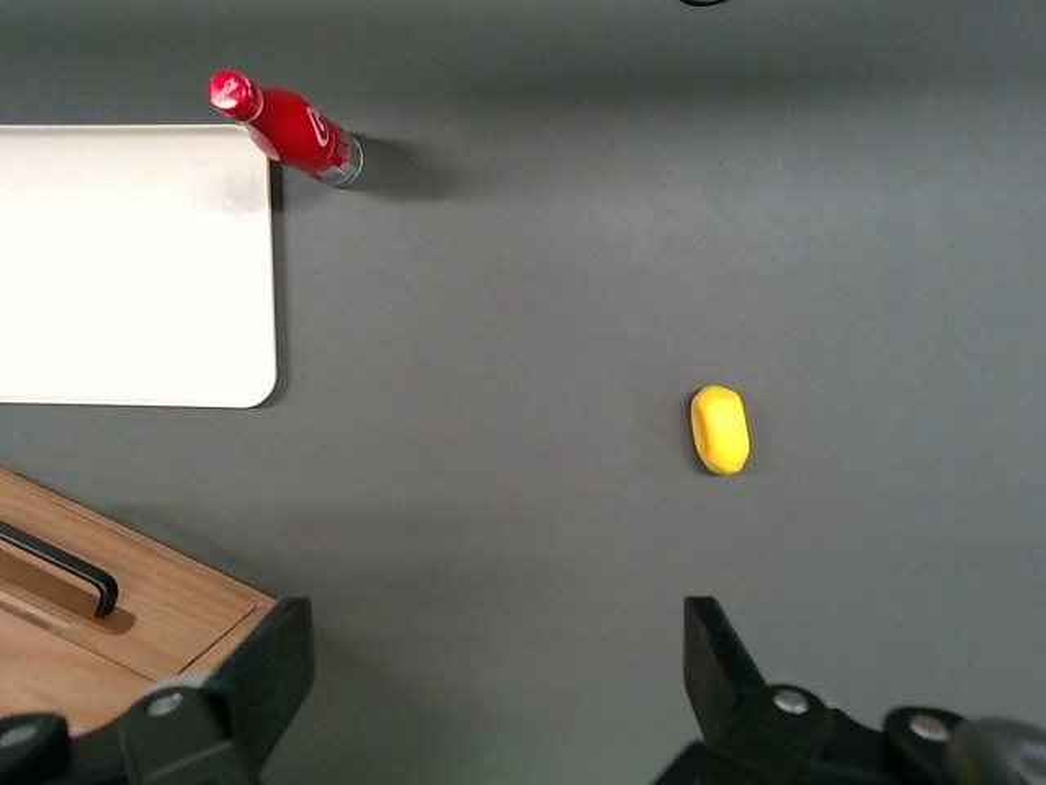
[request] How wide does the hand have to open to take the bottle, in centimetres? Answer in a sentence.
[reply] It measures about 5.0 centimeters.
